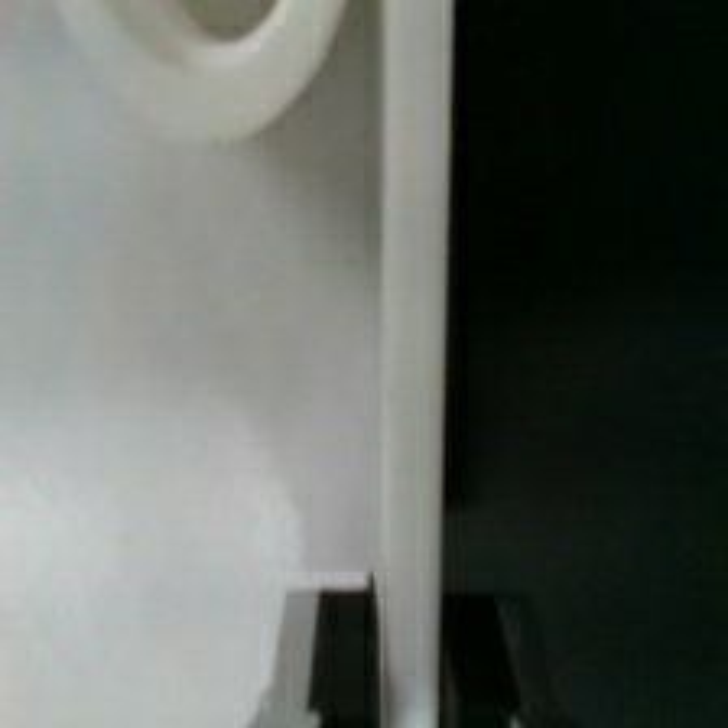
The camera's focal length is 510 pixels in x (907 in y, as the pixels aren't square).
[request] How much more depth does pixel <700, 612> have than pixel <466, 43>?
[reply] 0.9 inches
[request] What's the camera depth reading for pixel <469, 544>?
[reply] 3.9 inches
[request] Along the viewing direction, how far away is pixel <596, 242>?
[reply] 3.5 inches
[request] How far from the camera would you say pixel <541, 576> is?
[reply] 4.0 inches
[request] Not the pixel distance, the real one: how far is pixel <531, 346> from pixel <596, 242>?
[reply] 0.6 inches
[request] How far is it from pixel <469, 544> over to pixel <700, 612>?
[reply] 1.9 inches
[request] What's the camera depth reading for pixel <531, 346>?
[reply] 3.6 inches
[request] Please verify whether the lens is less than 9.3 inches from pixel <609, 586>. Return a boolean.
[reply] true
